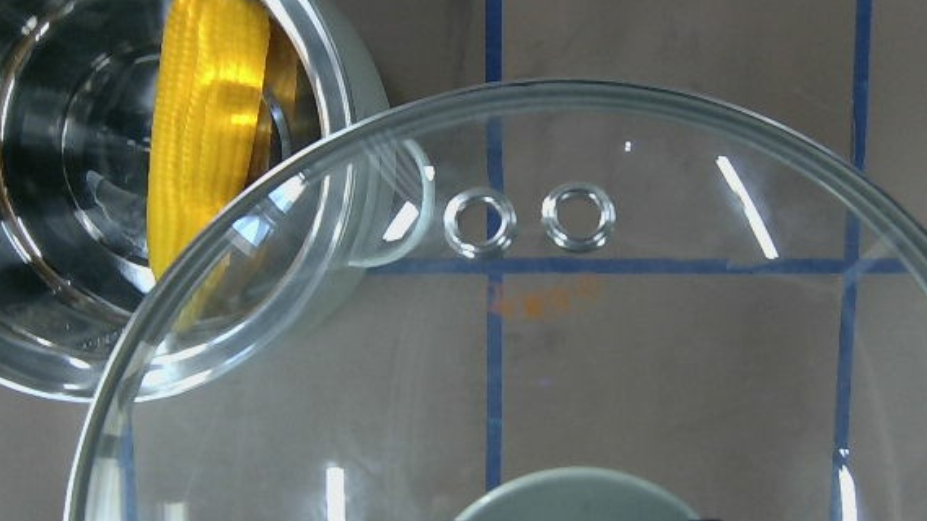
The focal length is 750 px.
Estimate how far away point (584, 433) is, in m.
0.473
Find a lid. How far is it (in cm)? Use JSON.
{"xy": [704, 354], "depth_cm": 44.4}
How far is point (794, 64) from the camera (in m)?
0.476
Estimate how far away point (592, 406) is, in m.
0.465
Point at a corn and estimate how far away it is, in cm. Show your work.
Pixel: (209, 139)
Edges: (154, 127), (267, 138)
Size in pixels = sqrt((267 - 154)^2 + (138 - 127)^2) = 114 px
Actual size ≈ 5.6 cm
Depth = focal length * actual size / size in pixels = 750 * 5.6 / 114 = 36.8 cm
